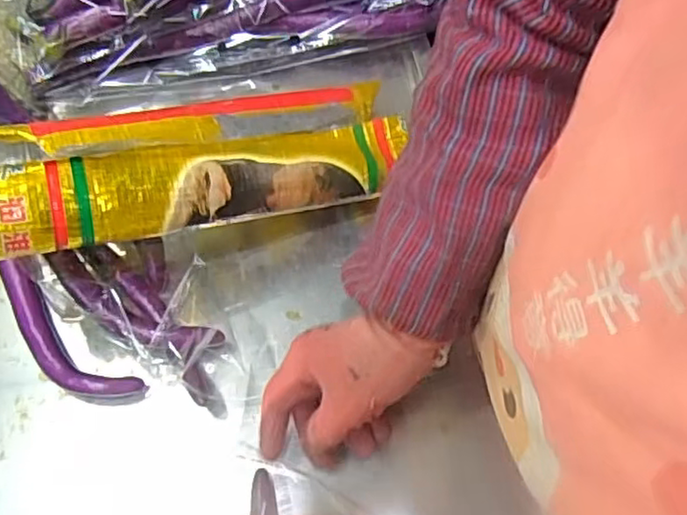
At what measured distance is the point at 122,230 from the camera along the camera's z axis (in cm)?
45.2

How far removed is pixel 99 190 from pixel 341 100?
22.3cm

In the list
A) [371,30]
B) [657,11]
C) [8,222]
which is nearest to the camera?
[657,11]

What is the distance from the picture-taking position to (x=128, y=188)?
17.40 inches

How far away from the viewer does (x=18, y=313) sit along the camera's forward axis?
51.2 cm

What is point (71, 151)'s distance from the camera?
1.427ft

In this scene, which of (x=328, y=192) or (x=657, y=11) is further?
(x=328, y=192)

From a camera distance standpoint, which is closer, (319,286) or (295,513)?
(295,513)

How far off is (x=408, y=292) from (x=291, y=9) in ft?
1.14

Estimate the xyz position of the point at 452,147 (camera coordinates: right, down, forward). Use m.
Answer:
(0.060, -0.060, 0.366)

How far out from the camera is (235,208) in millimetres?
480

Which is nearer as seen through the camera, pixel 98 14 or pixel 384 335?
pixel 384 335

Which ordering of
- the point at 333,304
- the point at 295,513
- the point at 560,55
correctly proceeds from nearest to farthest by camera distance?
1. the point at 560,55
2. the point at 295,513
3. the point at 333,304

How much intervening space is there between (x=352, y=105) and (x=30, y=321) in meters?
0.32

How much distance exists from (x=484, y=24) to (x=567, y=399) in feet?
0.64

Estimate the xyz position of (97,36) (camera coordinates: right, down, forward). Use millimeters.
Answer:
(-225, -203, 593)

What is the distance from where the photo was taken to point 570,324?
241 millimetres

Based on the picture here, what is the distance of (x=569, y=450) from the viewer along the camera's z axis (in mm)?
289

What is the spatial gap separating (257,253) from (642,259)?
40.1 cm

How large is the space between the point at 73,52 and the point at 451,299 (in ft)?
1.42

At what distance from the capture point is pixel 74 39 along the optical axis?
0.59 m

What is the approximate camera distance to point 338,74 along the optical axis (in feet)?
2.15

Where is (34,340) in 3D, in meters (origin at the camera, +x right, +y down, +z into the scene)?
(-0.241, 0.065, 0.504)
